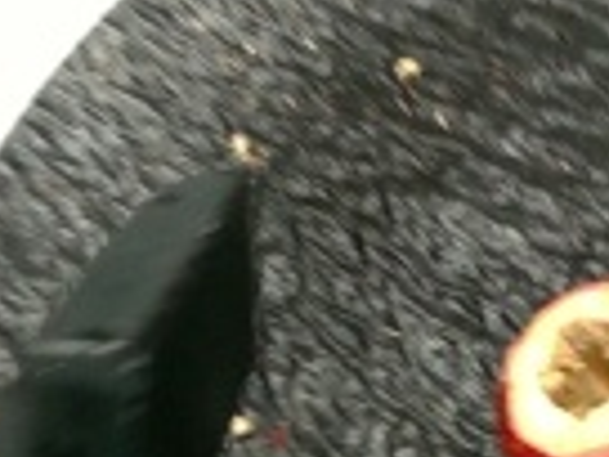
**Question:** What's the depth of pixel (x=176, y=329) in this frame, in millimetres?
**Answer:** 76 mm

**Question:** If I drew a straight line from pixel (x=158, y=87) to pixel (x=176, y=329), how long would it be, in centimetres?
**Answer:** 15.2 cm

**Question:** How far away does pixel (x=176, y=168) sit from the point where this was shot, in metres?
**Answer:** 0.210 m

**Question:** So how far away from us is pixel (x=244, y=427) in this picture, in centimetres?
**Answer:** 16.5 cm

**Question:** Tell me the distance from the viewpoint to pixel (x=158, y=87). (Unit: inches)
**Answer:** 8.7 in

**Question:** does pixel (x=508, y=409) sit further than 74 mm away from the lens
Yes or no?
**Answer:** yes

